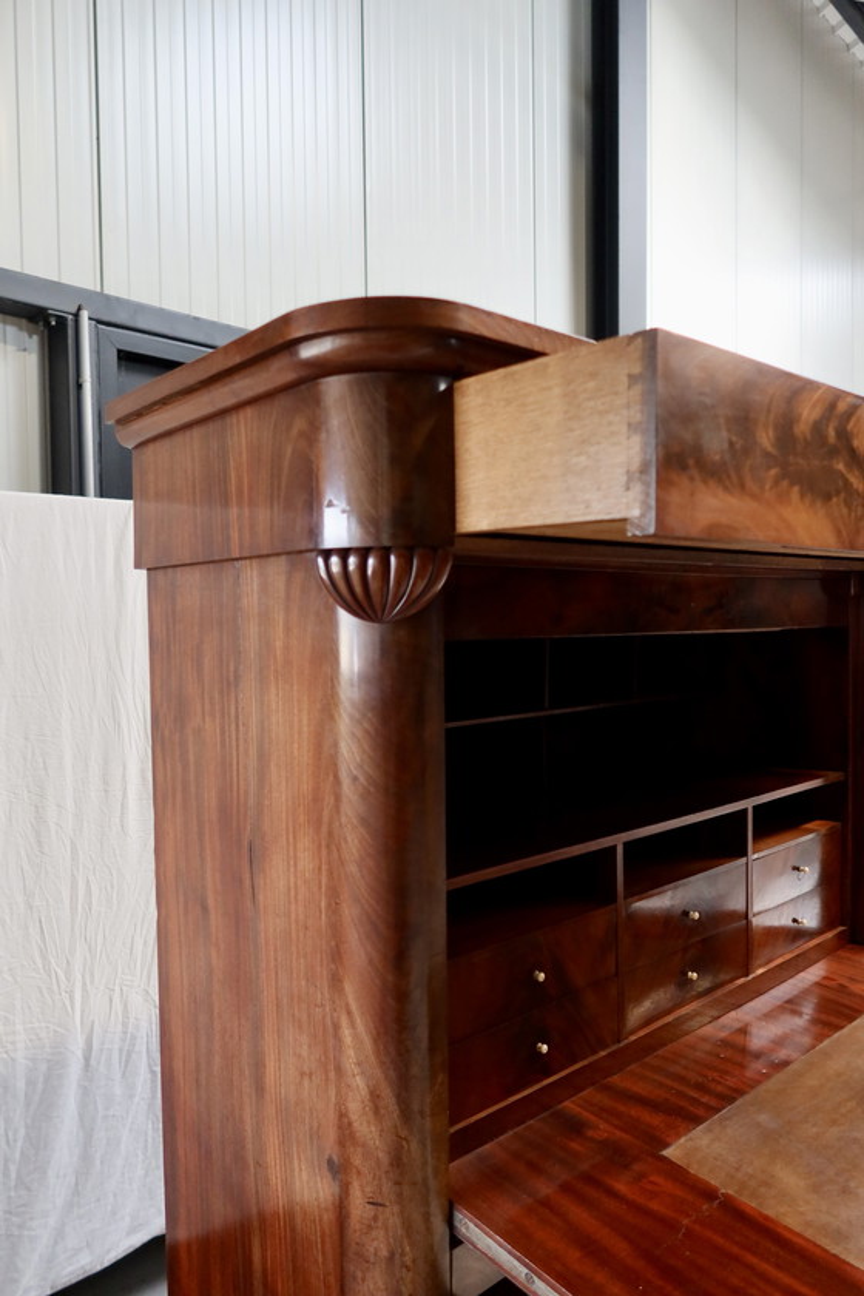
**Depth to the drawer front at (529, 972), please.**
1.24 m

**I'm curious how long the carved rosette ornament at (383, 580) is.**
0.10 m

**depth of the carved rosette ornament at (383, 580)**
1.01 m

